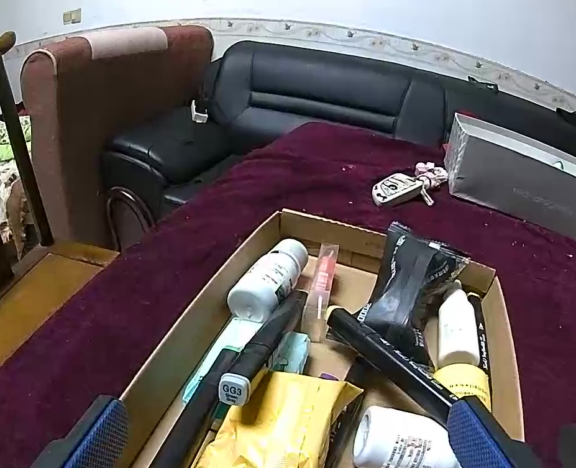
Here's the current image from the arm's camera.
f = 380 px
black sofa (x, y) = column 314, row 95
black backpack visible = nope
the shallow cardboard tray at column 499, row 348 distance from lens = 23.3 cm
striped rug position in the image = striped rug not visible
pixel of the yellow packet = column 276, row 443
